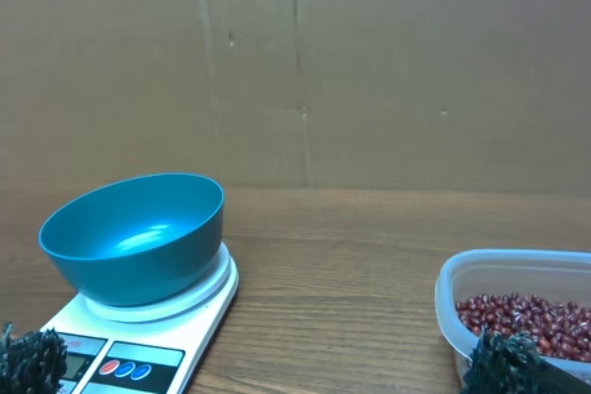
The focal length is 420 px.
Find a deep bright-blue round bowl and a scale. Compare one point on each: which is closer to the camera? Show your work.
Deep bright-blue round bowl: pixel (132, 239), depth ≈ 45.4 cm
Scale: pixel (137, 346), depth ≈ 34.0 cm
Comparison: 34.0 < 45.4
Closer to the camera: scale
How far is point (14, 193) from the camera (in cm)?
77.5
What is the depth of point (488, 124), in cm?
54.1
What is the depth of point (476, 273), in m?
0.32
